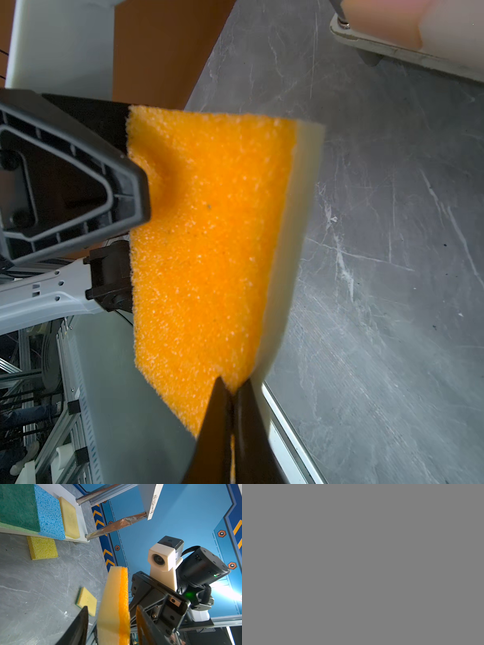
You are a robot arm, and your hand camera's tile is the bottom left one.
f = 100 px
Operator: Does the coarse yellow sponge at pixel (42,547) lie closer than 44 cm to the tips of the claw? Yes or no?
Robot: yes
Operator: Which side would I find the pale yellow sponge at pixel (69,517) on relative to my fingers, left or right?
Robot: left
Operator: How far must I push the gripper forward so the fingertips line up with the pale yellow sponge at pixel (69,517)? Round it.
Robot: 29 cm
